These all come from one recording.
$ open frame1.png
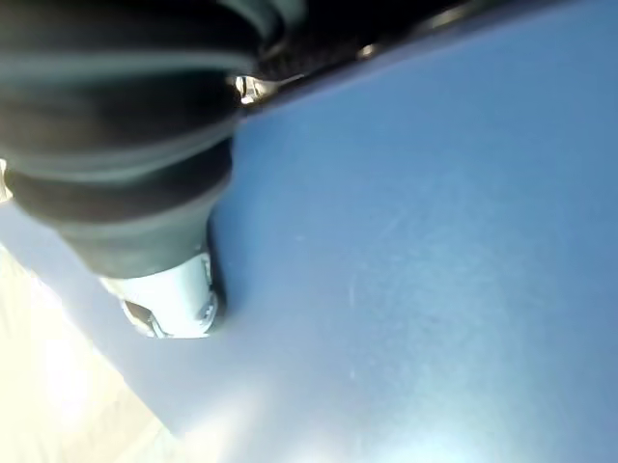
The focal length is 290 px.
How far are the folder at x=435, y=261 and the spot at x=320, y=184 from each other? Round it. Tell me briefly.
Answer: About 4cm.
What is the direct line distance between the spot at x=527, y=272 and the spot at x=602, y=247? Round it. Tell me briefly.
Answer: Roughly 2cm in a straight line.
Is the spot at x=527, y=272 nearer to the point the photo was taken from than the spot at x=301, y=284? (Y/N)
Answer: Y
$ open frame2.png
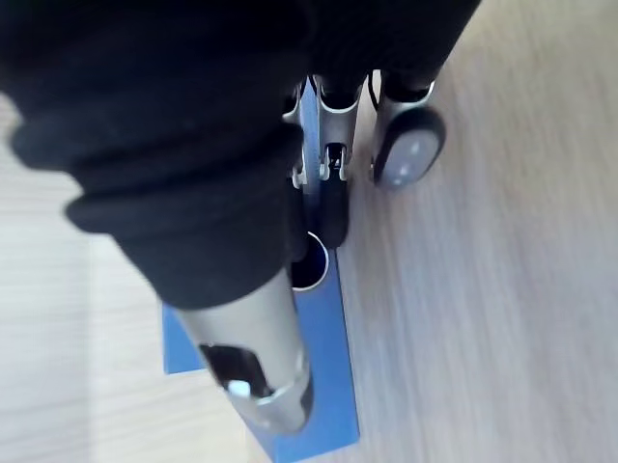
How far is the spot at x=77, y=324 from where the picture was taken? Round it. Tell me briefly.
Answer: About 28cm from the camera.
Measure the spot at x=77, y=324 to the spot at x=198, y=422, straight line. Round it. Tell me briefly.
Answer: Somewhere around 15cm.
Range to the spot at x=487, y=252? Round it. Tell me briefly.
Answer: 9cm from the camera.
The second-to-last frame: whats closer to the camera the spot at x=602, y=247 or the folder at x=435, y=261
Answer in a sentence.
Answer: The spot at x=602, y=247 is closer to the camera.
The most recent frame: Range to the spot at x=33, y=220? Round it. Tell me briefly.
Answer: Depth: 28cm.
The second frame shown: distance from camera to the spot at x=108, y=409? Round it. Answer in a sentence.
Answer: I'd estimate 28cm.
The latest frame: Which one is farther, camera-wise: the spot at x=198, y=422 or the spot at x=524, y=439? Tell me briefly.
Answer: Probably the spot at x=198, y=422.
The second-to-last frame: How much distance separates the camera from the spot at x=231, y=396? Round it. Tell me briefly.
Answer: Close to 17cm.
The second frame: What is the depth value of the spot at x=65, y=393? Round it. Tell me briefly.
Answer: Depth: 27cm.
